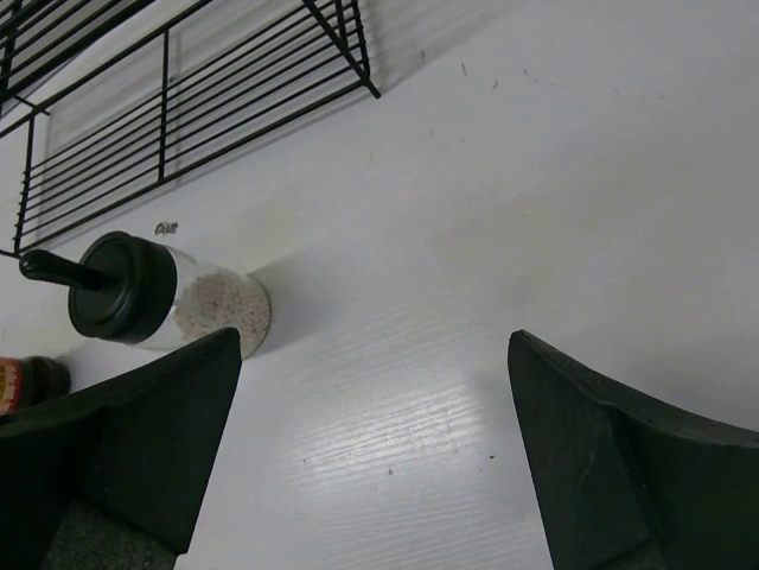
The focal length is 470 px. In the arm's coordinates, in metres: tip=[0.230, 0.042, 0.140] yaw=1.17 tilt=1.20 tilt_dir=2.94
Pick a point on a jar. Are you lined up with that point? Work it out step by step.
Jar: pixel (140, 293)
Where the gripper would land if it went straight down: (486, 374)
Error right in the image ≈ -0.154 m
Error up in the image ≈ 0.038 m
Image right, in the arm's axes = (cos(yaw), sin(yaw)) = (cos(1.17), sin(1.17)) = (0.390, 0.921)
Image up, in the arm's axes = (-sin(yaw), cos(yaw)) = (-0.921, 0.390)
Move = error right · image right + error up · image up = -0.154 · (0.390, 0.921) + 0.038 · (-0.921, 0.390) = (-0.095, -0.127) m
New position = tip + move = (0.230, 0.042) + (-0.095, -0.127) = (0.135, -0.085) m
Distance to move = √((-0.095)² + (-0.127)²) = 0.159 m
Lined up (within 0.02 m)? 0.159 ≥ 0.02, so no
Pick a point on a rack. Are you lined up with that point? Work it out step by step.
Rack: pixel (202, 112)
Where the gripper would land if it went straight down: (486, 374)
Error right in the image ≈ -0.252 m
Error up in the image ≈ 0.245 m
Image right, in the arm's axes = (cos(yaw), sin(yaw)) = (cos(1.17), sin(1.17)) = (0.390, 0.921)
Image up, in the arm's axes = (-sin(yaw), cos(yaw)) = (-0.921, 0.390)
Move = error right · image right + error up · image up = -0.252 · (0.390, 0.921) + 0.245 · (-0.921, 0.390) = (-0.324, -0.137) m
New position = tip + move = (0.230, 0.042) + (-0.324, -0.137) = (-0.094, -0.095) m
Distance to move = √((-0.324)² + (-0.137)²) = 0.352 m
Lined up (within 0.02 m)? 0.352 ≥ 0.02, so no
